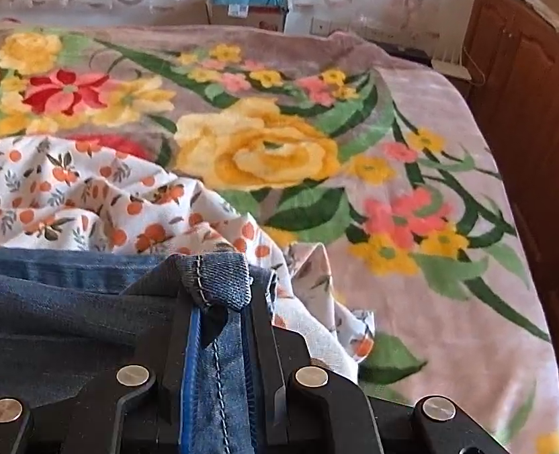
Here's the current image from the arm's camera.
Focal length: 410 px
Input: depth of the bed near (x=458, y=151)
Round it.
Output: 78 centimetres or so.
Input: depth of pixel (x=355, y=199)
Round it.
Output: 63 centimetres or so.
Input: depth of pixel (x=357, y=119)
Round it.
Output: 79 centimetres or so.
Input: depth of pixel (x=424, y=375)
Round it.
Output: 42 centimetres or so.
Input: depth of pixel (x=495, y=3)
Round it.
Output: 131 centimetres or so.
Input: depth of pixel (x=469, y=354)
Round it.
Output: 44 centimetres or so.
